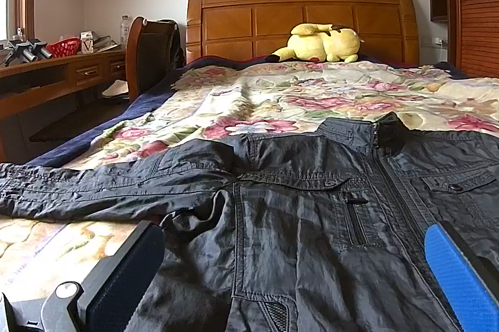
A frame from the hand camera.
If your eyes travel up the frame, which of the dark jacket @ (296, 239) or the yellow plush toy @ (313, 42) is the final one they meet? the yellow plush toy
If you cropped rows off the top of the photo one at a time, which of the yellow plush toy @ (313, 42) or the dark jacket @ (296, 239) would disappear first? the yellow plush toy
